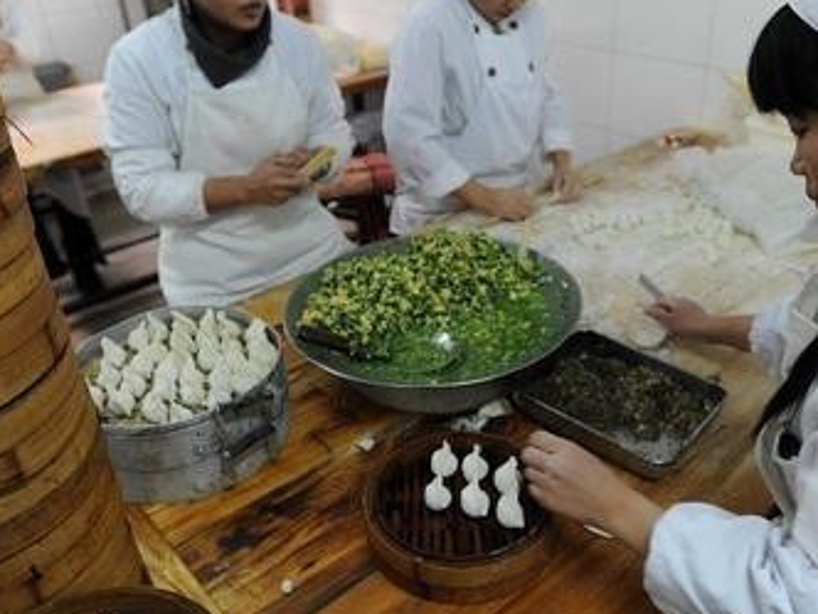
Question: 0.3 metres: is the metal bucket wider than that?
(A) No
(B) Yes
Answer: A

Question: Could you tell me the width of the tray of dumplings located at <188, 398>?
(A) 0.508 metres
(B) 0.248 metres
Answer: B

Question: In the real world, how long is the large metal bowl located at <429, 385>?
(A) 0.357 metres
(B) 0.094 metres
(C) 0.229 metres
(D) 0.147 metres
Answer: A

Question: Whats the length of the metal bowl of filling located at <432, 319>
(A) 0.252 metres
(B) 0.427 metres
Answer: B

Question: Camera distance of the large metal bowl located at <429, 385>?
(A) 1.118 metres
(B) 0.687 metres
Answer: A

